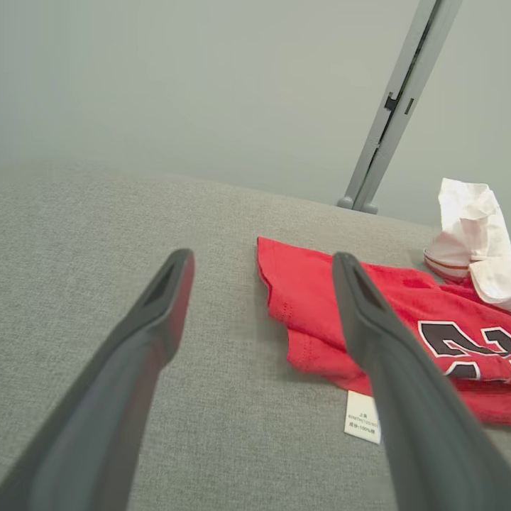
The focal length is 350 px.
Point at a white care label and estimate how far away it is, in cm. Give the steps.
Location: (361, 417)
Endpoints: (361, 437), (366, 395)
Size in pixels = √((366 - 361)² + (437 - 395)²) = 42 px
Physical size ≈ 2.9 cm
Distance from the camera = focal length × physical size / size in pixels = 350 × 2.9 / 42 = 24.2 cm
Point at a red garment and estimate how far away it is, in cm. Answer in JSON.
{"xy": [506, 350], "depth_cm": 28.5}
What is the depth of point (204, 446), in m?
0.212
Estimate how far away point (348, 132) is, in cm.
79.7
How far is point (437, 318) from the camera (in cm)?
31.1
